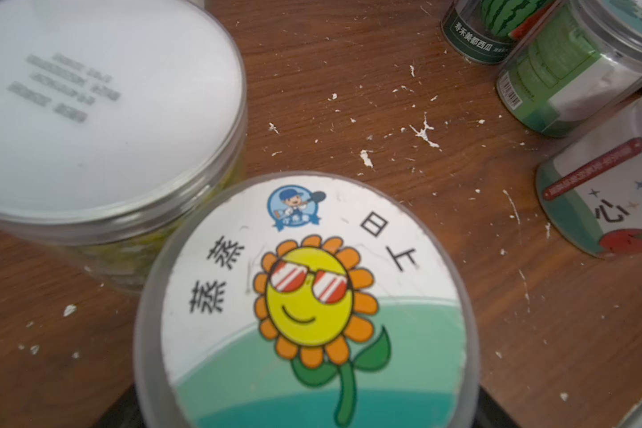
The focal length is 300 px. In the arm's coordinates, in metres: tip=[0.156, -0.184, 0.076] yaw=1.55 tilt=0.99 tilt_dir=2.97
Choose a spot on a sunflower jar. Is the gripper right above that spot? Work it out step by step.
Sunflower jar: at (310, 304)
Going straight down, the gripper lands at: (303, 356)
Gap right in the picture ≈ -0.006 m, ignoring height (the point only appears right of the landing spot because of the viewpoint)
Gap up in the picture ≈ 0.009 m
Picture right, in the arm's axes = (cos(yaw), sin(yaw)) = (cos(1.55), sin(1.55)) = (0.021, 1.000)
Picture up, in the arm's axes = (-sin(yaw), cos(yaw)) = (-1.000, 0.021)
Move = gap right * picture right + gap up * picture up = -0.006 * (0.021, 1.000) + 0.009 * (-1.000, 0.021) = (-0.009, -0.006) m
Goal = tip + move = (0.156, -0.184) + (-0.009, -0.006) = (0.147, -0.190) m
Length of the move = sqrt((-0.009)^2 + (-0.006)^2) = 0.011 m
Lined up (within 0.02 m)? 0.011 < 0.02, so yes
